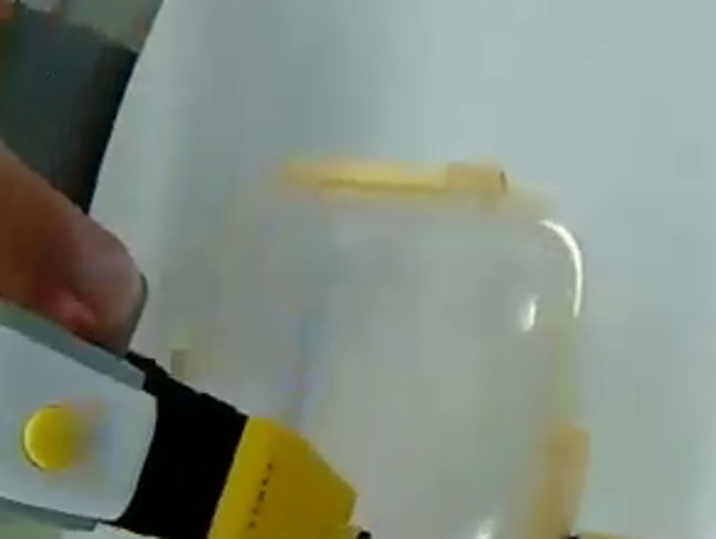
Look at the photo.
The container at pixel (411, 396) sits 195 millimetres from the camera.
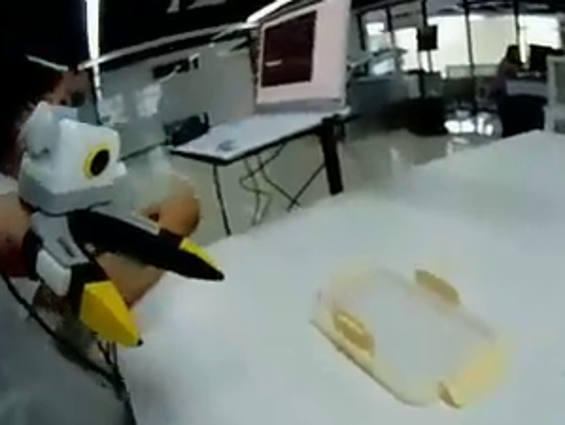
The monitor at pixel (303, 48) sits 792 millimetres from the camera.
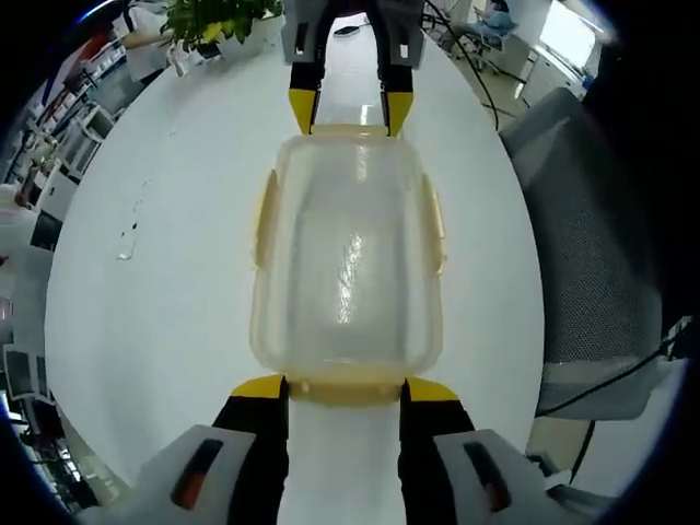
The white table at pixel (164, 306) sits 216 millimetres from the camera.
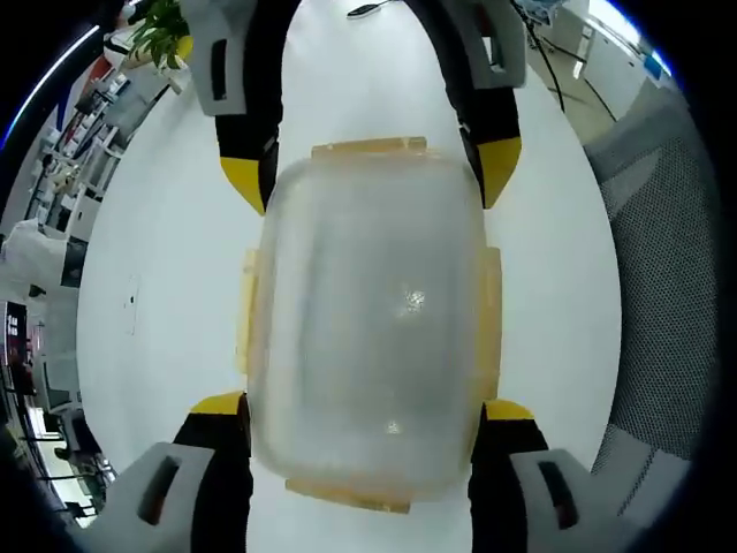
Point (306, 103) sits 228 millimetres from the camera.
